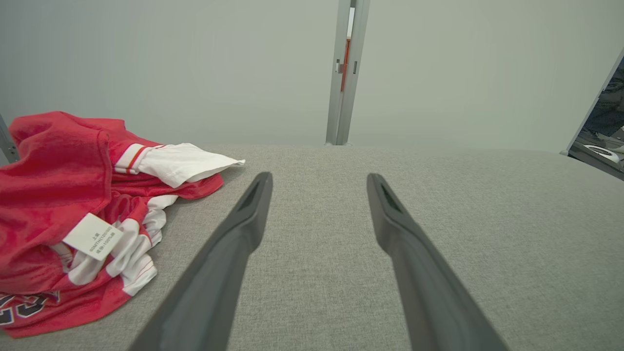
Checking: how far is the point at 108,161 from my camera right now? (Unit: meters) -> Relative to the camera, the point at 108,161 sits at a depth of 0.192 m.
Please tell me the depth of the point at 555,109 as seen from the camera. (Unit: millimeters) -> The z-distance from the camera to the point at 555,109 is 843 mm.
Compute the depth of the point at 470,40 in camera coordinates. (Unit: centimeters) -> Looking through the camera, the point at 470,40 is about 69.5 cm away.
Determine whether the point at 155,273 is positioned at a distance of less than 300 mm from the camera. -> yes
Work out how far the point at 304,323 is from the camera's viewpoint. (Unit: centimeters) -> In camera coordinates, the point at 304,323 has a depth of 18.9 cm.
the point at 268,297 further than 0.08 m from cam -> yes
